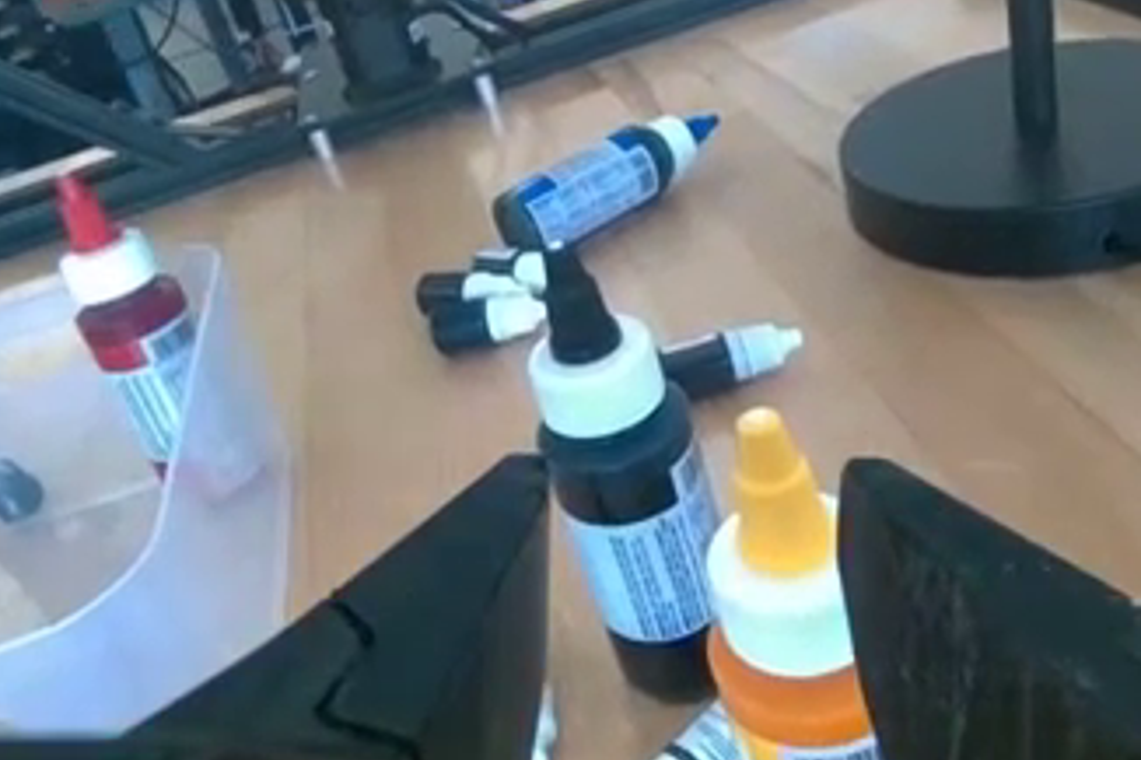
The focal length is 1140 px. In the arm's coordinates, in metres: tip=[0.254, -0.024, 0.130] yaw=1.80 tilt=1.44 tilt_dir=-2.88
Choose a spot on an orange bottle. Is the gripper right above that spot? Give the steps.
Orange bottle: at (785, 670)
Spot straight below the gripper: below the image
Gap right in the image ≈ 0.002 m
Gap up in the image ≈ 0.040 m
Image right, in the arm's axes = (cos(yaw), sin(yaw)) = (cos(1.80), sin(1.80)) = (-0.227, 0.974)
Image up, in the arm's axes = (-sin(yaw), cos(yaw)) = (-0.974, -0.227)
Move = gap right * image right + gap up * image up = 0.002 * (-0.227, 0.974) + 0.040 * (-0.974, -0.227) = (-0.039, -0.007) m
Goal = tip + move = (0.254, -0.024) + (-0.039, -0.007) = (0.215, -0.031) m
Length of the move = sqrt((-0.039)^2 + (-0.007)^2) = 0.040 m
Lined up (within 0.02 m)? 0.040 >= 0.02, so no
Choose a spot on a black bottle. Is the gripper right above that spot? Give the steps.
Black bottle: at (628, 478)
Spot straight below the gripper: below the image
Gap right in the image ≈ -0.023 m
Gap up in the image ≈ 0.109 m
Image right, in the arm's axes = (cos(yaw), sin(yaw)) = (cos(1.80), sin(1.80)) = (-0.227, 0.974)
Image up, in the arm's axes = (-sin(yaw), cos(yaw)) = (-0.974, -0.227)
Move = gap right * image right + gap up * image up = -0.023 * (-0.227, 0.974) + 0.109 * (-0.974, -0.227) = (-0.101, -0.047) m
Goal = tip + move = (0.254, -0.024) + (-0.101, -0.047) = (0.153, -0.071) m
Length of the move = sqrt((-0.101)^2 + (-0.047)^2) = 0.111 m
Lined up (within 0.02 m)? 0.111 >= 0.02, so no
